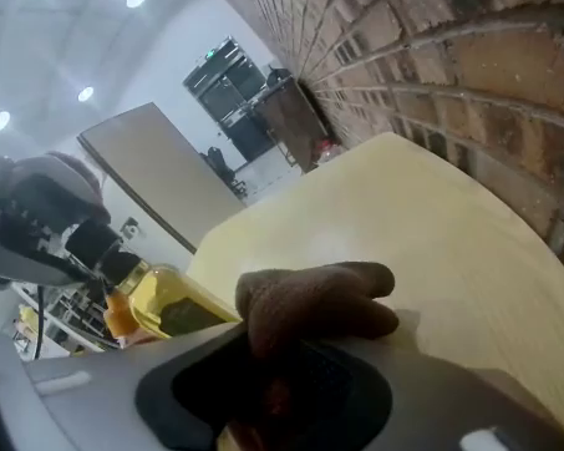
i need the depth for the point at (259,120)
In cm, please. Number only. 455.8
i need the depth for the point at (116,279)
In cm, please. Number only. 10.3
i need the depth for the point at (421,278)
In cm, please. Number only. 15.0
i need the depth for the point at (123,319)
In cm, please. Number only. 11.0
